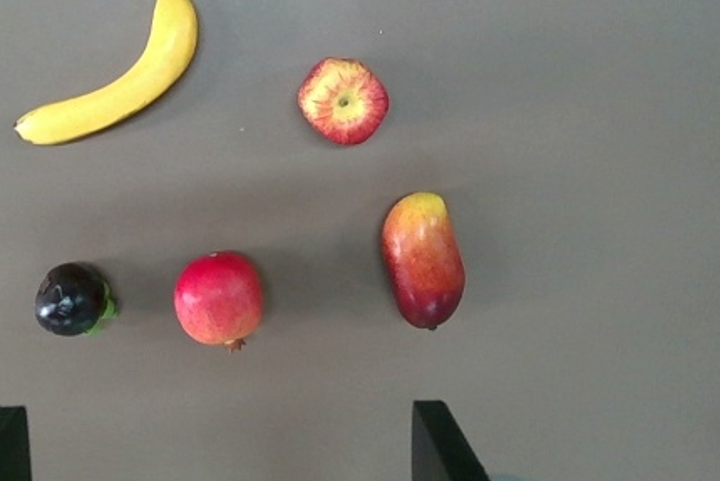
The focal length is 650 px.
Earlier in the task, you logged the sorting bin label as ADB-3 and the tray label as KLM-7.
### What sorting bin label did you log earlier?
ADB-3

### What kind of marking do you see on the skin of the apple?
The apple has red streaks spreading over a yellow area around its center.

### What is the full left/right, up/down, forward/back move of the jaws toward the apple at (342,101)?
Right: 6.9 centimetres, up: 8.6 centimetres, forward: 35.2 centimetres.

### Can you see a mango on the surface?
Yes, there is a mango on the surface.

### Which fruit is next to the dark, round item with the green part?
The pomegranate is next to the dark, round item.

